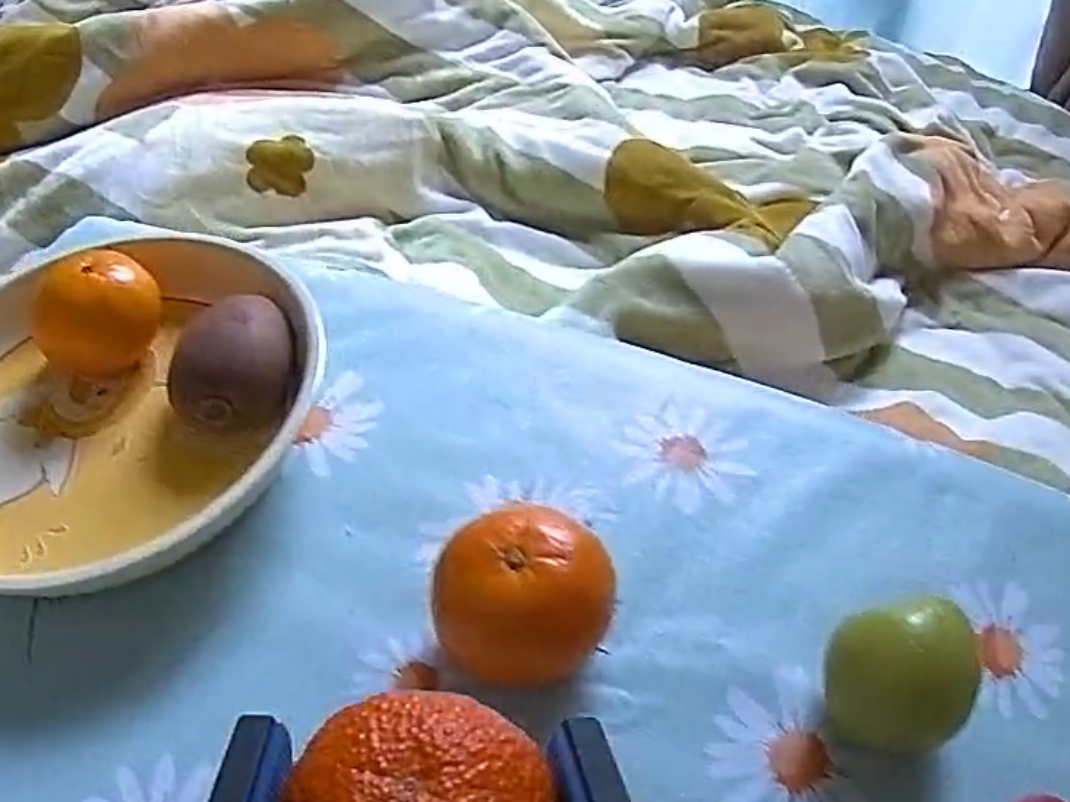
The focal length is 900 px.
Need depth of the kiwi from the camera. 33.6 cm
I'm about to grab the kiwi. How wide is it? 5.0 cm
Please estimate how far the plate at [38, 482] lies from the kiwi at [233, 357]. 9.8 cm
